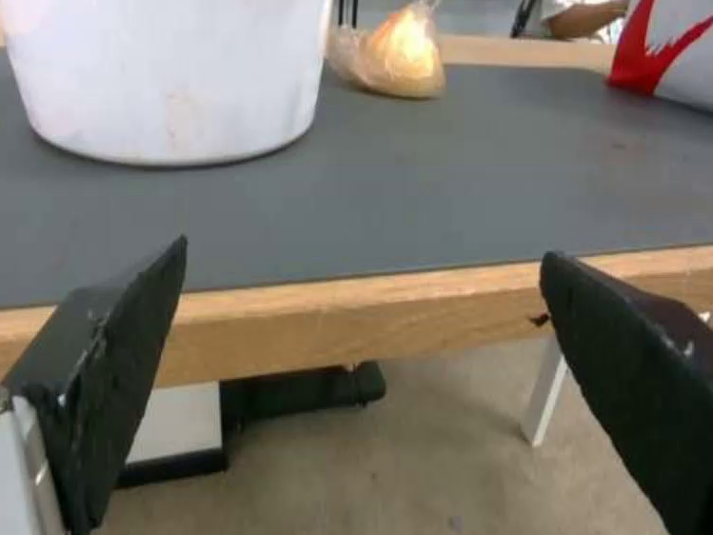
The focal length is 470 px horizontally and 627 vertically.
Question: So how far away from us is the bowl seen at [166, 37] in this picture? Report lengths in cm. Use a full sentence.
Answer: The bowl seen at [166, 37] is at a depth of 22.1 centimetres.

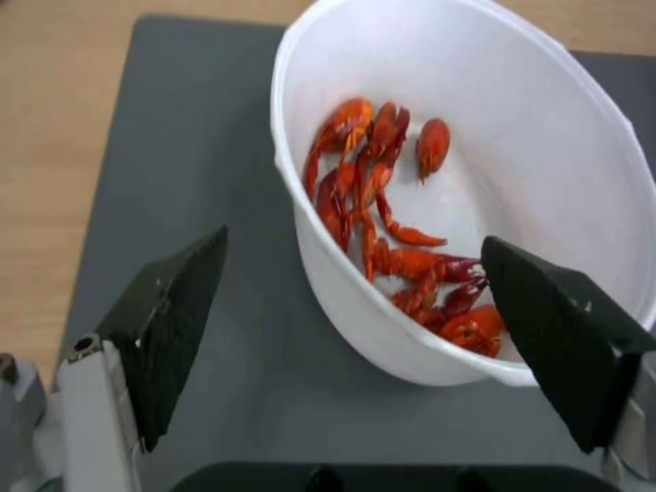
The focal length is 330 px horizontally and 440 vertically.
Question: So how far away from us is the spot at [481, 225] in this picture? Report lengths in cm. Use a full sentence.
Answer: The spot at [481, 225] is at a depth of 29.1 centimetres.

